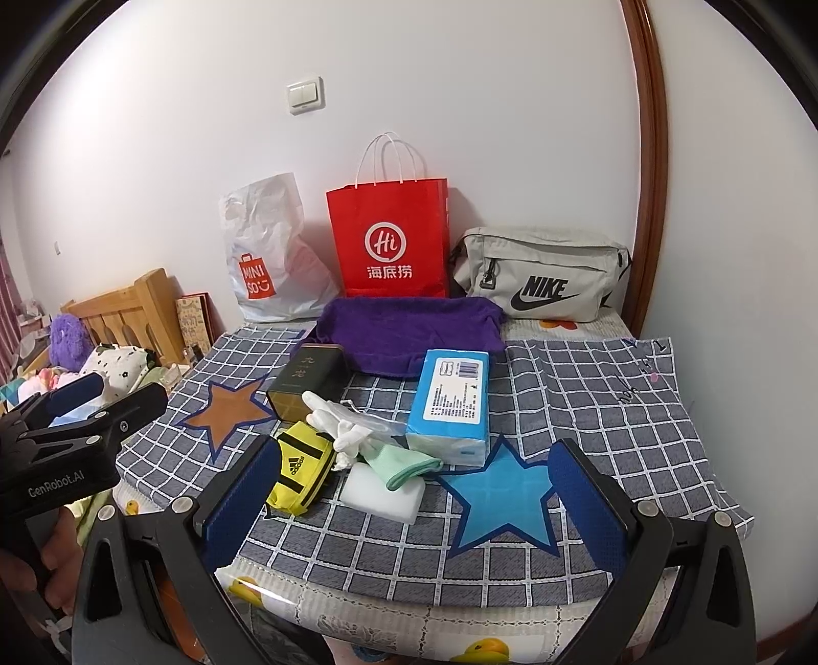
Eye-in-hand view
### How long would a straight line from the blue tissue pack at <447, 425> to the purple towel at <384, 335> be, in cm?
29.1

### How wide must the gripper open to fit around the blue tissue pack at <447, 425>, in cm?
8.8

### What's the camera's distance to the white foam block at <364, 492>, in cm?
29.9

